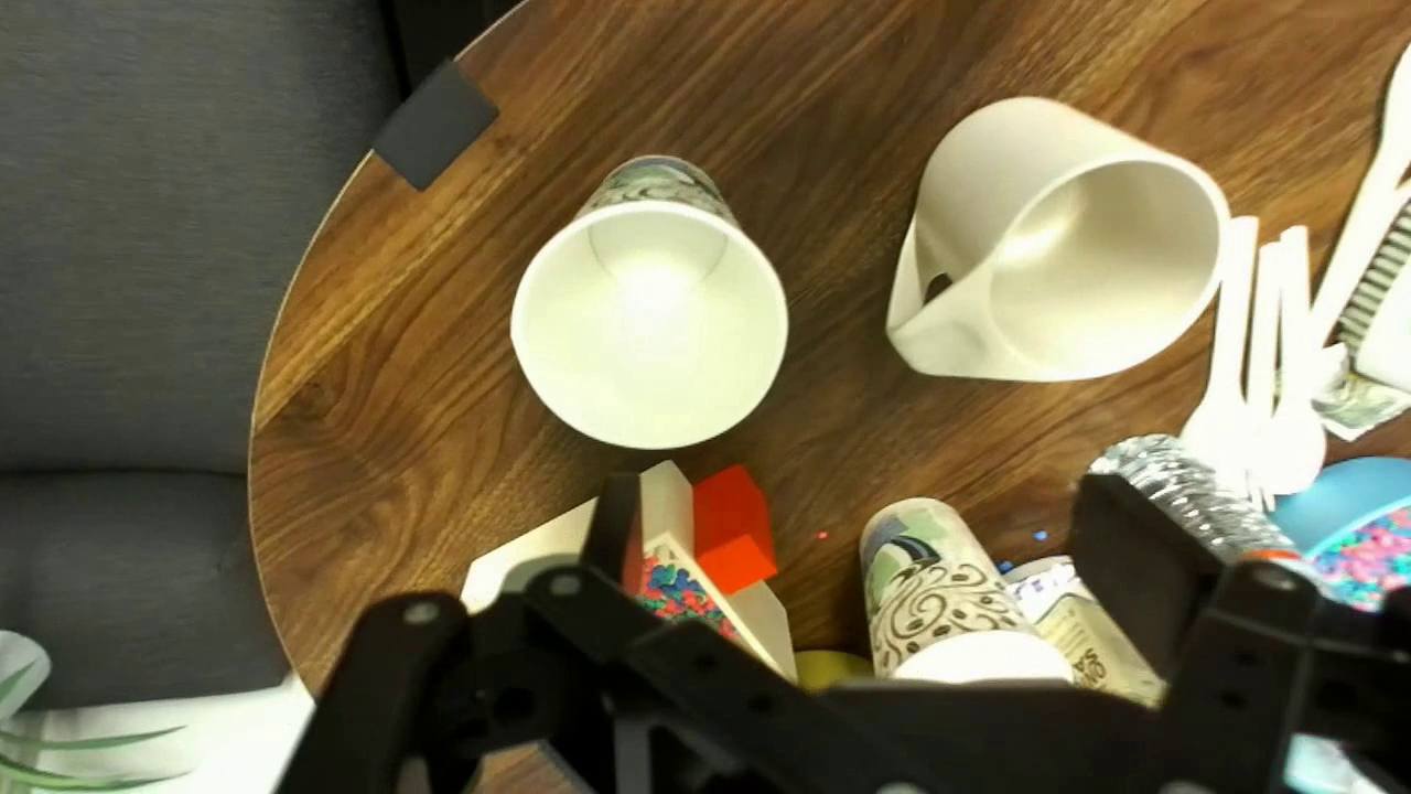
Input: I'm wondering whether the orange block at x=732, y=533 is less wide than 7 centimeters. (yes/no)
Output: Yes.
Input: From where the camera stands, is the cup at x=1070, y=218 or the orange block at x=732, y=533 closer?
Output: The cup.
